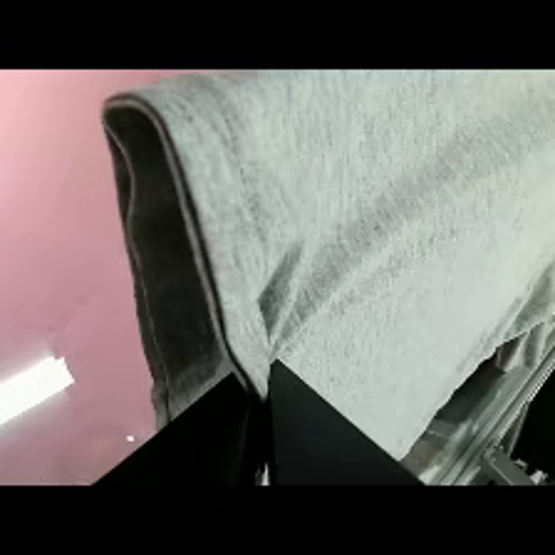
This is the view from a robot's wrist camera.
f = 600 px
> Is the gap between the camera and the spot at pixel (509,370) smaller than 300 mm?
No
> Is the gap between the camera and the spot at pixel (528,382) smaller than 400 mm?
No
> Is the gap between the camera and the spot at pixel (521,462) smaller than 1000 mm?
Yes
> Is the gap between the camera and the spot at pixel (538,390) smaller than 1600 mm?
Yes
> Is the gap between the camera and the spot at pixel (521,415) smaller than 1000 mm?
Yes
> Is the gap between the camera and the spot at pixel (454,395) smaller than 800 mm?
Yes
